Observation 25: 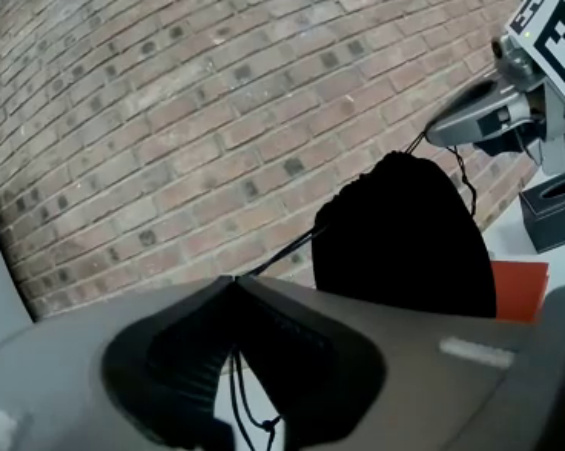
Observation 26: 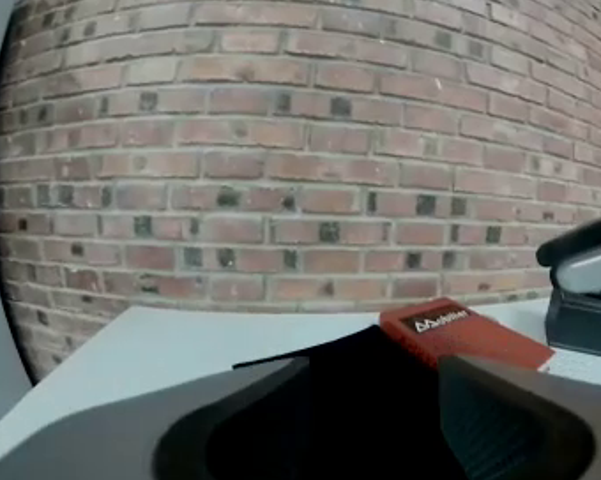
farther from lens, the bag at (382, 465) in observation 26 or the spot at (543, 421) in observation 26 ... the bag at (382, 465) in observation 26
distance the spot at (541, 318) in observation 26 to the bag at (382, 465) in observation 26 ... 518 millimetres
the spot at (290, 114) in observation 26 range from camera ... 456 millimetres
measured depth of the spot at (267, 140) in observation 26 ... 467 millimetres
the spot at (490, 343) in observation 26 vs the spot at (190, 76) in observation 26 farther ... the spot at (190, 76) in observation 26
